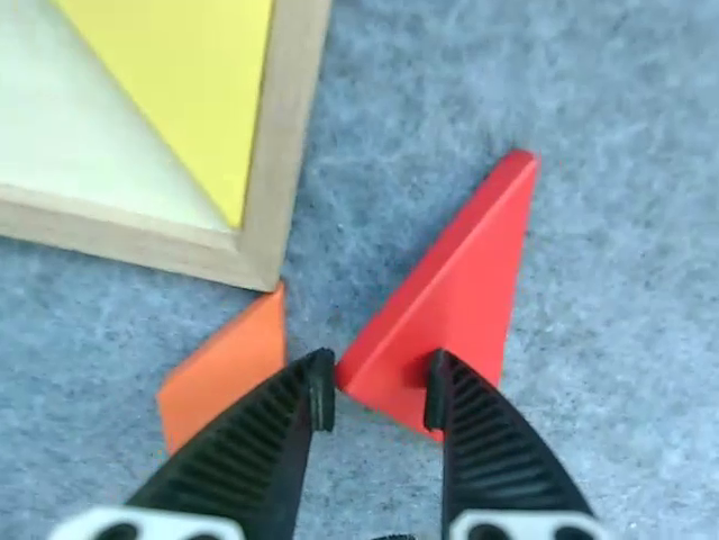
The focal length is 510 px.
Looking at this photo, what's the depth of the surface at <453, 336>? It's about 122 mm away.
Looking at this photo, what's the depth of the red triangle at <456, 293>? It's about 115 mm away.
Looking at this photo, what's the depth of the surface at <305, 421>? It's about 103 mm away.
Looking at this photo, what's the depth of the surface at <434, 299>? It's about 113 mm away.
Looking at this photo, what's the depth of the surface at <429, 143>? It's about 112 mm away.
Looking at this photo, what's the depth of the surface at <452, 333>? It's about 121 mm away.
